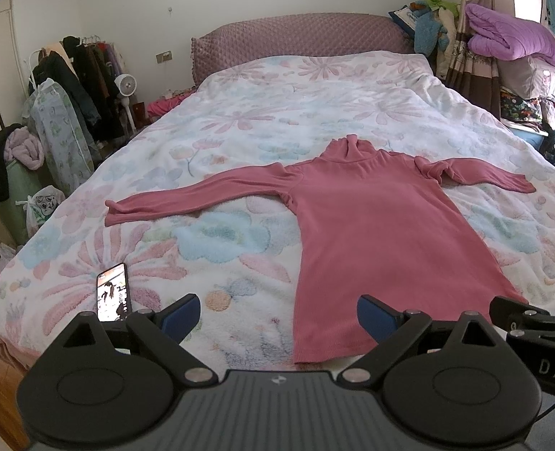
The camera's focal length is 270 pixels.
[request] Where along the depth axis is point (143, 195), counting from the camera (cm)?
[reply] 64.1
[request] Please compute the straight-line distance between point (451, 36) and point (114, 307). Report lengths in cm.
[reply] 242.7
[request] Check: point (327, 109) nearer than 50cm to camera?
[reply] No.
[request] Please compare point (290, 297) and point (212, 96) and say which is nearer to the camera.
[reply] point (290, 297)
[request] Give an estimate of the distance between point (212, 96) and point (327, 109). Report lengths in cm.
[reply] 90.5
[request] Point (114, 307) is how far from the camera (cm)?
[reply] 37.9
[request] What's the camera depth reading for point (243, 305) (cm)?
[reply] 34.4
